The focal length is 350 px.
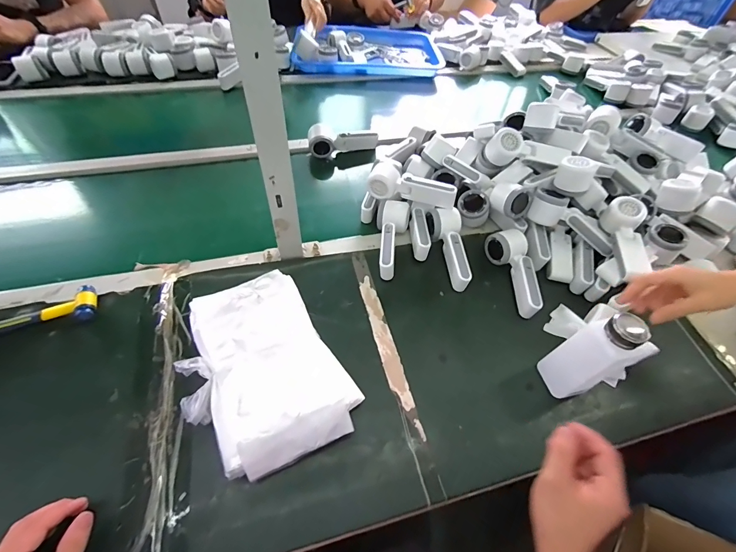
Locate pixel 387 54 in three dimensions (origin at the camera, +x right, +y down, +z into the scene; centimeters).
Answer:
(6.6, -74.9, 118.8)

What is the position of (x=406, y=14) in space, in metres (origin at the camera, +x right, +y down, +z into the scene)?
(0.146, -0.996, 1.335)

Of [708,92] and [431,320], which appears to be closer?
[431,320]

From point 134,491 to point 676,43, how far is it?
198.0 centimetres

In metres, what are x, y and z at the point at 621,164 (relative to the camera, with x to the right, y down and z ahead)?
(0.507, -0.224, 0.701)

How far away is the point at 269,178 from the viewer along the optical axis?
0.48 meters

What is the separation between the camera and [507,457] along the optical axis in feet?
1.51

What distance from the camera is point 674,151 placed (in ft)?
2.43

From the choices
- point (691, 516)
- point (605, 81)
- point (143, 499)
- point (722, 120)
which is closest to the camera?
point (143, 499)

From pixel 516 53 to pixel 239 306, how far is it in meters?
1.26

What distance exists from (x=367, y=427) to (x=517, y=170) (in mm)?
554

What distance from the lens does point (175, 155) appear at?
2.592 ft

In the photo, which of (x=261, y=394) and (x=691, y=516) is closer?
(x=261, y=394)

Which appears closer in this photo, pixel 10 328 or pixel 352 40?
pixel 10 328

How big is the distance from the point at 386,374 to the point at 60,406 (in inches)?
17.24

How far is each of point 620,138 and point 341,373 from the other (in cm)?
74.5

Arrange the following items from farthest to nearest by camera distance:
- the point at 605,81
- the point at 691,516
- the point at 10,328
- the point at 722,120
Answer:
the point at 605,81, the point at 722,120, the point at 691,516, the point at 10,328

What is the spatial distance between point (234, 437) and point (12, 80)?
1.19 metres

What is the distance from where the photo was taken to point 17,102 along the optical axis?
971 mm

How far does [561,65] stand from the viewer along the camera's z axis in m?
1.21

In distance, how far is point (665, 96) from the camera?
105.5 cm

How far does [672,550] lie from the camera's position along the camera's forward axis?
979mm

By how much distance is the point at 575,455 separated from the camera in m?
0.35
